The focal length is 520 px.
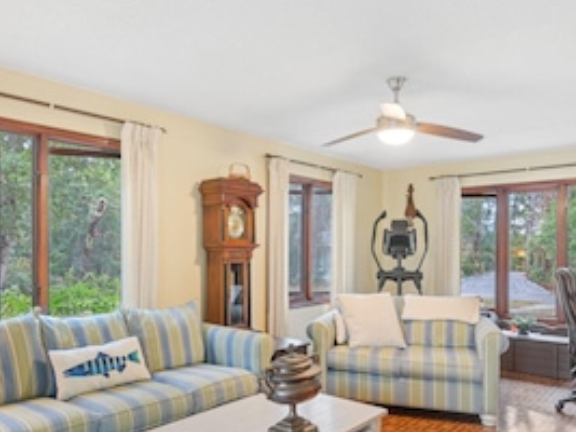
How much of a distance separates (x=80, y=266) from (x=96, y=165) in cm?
74

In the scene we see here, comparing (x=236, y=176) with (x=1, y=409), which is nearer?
(x=1, y=409)

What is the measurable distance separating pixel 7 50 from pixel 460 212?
5035mm

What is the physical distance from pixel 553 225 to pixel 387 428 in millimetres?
3498

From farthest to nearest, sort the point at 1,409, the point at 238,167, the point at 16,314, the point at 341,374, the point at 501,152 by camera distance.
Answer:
1. the point at 501,152
2. the point at 238,167
3. the point at 341,374
4. the point at 16,314
5. the point at 1,409

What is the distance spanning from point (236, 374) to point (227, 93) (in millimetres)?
1885

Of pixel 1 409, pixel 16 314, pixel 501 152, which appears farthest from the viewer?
pixel 501 152

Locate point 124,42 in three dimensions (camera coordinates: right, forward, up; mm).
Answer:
(-872, 2709, 899)

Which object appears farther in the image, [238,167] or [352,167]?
[352,167]

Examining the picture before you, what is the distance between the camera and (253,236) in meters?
4.41

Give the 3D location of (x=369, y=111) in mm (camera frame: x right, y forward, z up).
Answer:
(609, 4072, 788)

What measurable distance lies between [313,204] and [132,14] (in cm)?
371

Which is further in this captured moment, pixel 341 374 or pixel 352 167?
pixel 352 167

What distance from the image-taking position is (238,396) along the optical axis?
121 inches

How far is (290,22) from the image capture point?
8.17 feet

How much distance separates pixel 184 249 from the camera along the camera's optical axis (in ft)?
13.5

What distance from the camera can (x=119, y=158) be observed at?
12.3 feet

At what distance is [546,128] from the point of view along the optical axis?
15.3ft

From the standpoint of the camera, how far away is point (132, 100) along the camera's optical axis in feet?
12.3

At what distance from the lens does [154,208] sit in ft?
12.3

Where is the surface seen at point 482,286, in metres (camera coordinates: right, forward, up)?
(2.26, 6.19, -0.85)

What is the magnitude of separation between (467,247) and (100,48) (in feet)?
16.0

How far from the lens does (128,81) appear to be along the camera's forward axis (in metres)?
3.33
